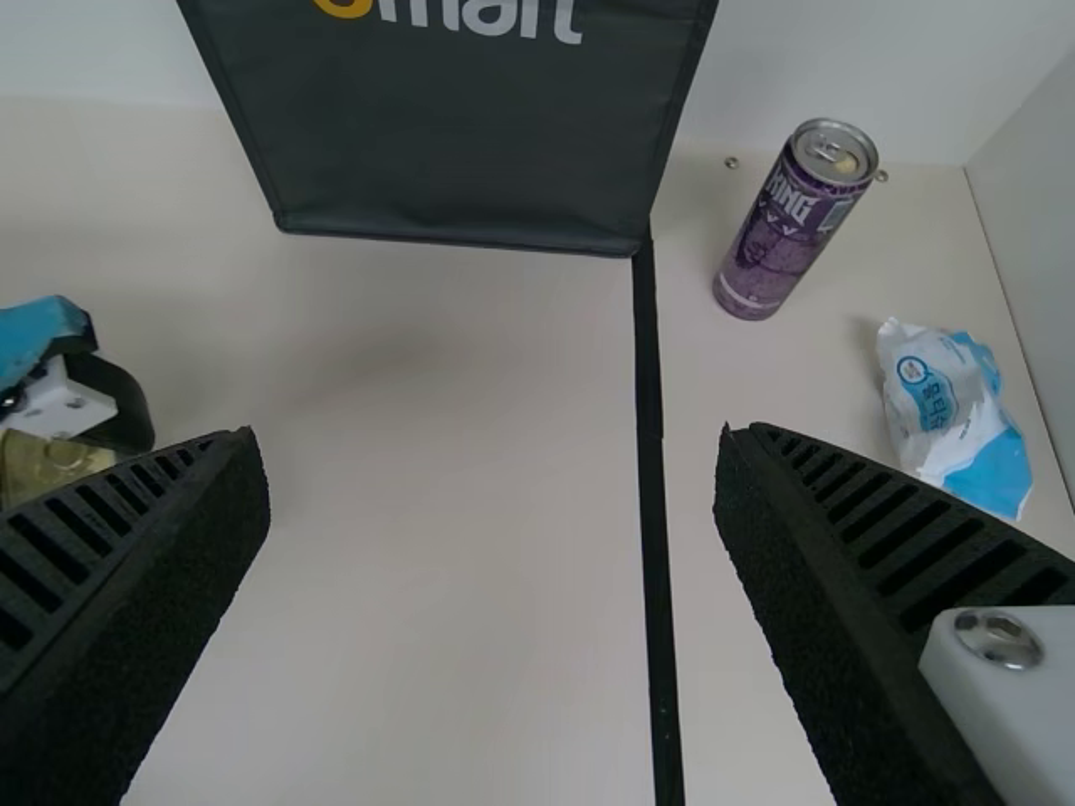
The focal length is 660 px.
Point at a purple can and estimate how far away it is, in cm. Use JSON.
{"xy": [786, 230], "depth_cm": 42.7}
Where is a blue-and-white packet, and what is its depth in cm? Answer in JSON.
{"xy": [956, 418], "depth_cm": 43.6}
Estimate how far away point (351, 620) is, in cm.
40.9
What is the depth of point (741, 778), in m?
0.388
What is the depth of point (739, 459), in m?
0.103
